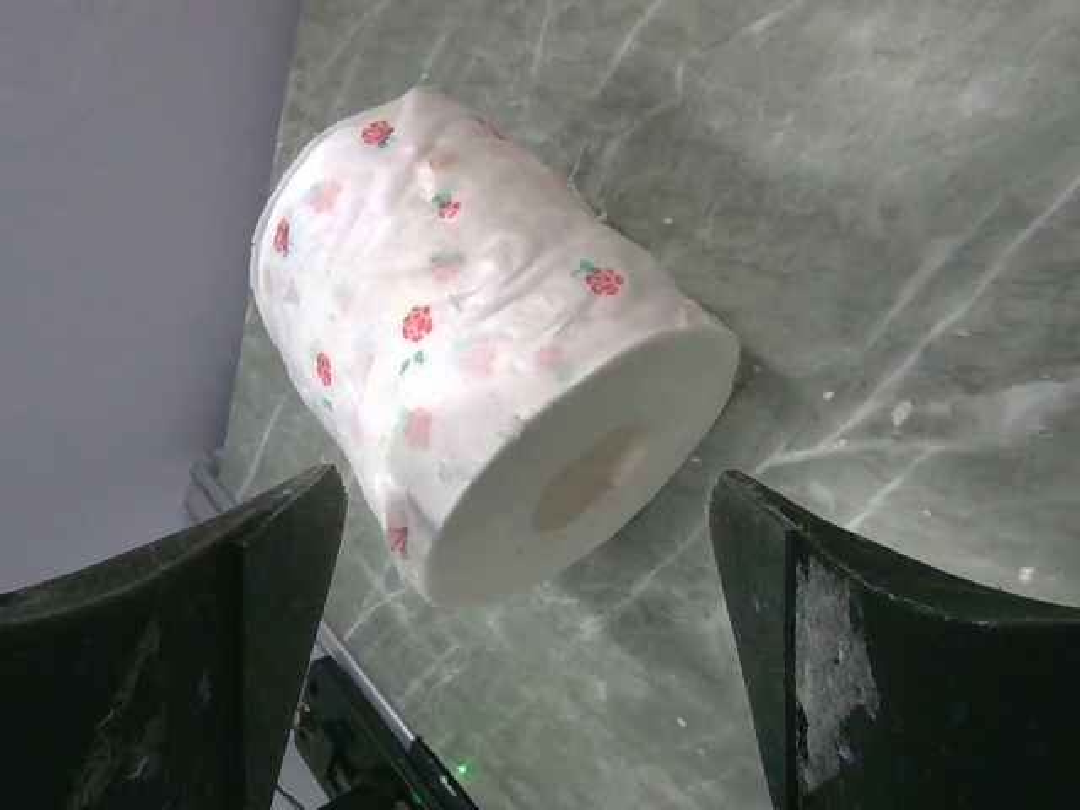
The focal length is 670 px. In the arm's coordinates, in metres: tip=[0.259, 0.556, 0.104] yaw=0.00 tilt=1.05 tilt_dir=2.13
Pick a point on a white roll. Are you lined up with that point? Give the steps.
White roll: pixel (512, 378)
Where the gripper would land, going straight down: (539, 475)
Error right in the image: about -0.001 m
Error up in the image: about 0.022 m
Image right, in the arm's axes = (cos(yaw), sin(yaw)) = (cos(0.00), sin(0.00)) = (1.000, 0.000)
Image up, in the arm's axes = (-sin(yaw), cos(yaw)) = (0.000, 1.000)
Move = error right * image right + error up * image up = -0.001 * (1.000, 0.000) + 0.022 * (0.000, 1.000) = (-0.001, 0.022) m
Target = tip + move = (0.259, 0.556) + (-0.001, 0.022) = (0.258, 0.578) m
Distance to move = sqrt((-0.001)^2 + 0.022^2) = 0.022 m
Lined up (within 0.02 m)? 0.022 >= 0.02, so no
